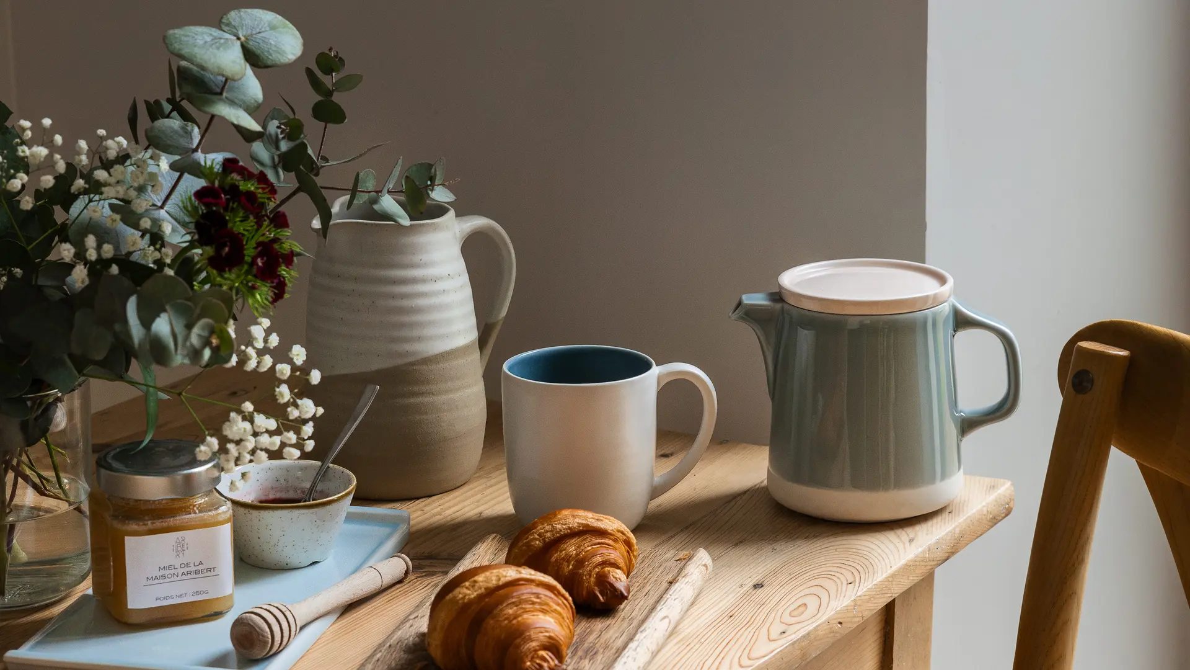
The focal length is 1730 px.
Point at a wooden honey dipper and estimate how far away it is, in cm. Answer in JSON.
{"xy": [295, 615], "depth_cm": 90.9}
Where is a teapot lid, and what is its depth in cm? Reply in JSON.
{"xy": [865, 286], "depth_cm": 104.8}
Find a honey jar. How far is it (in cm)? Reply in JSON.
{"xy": [160, 533], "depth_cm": 90.0}
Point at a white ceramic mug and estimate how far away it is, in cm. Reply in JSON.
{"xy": [592, 430], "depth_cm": 101.8}
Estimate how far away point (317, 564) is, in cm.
100.9
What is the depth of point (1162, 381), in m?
0.86
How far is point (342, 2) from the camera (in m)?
1.38
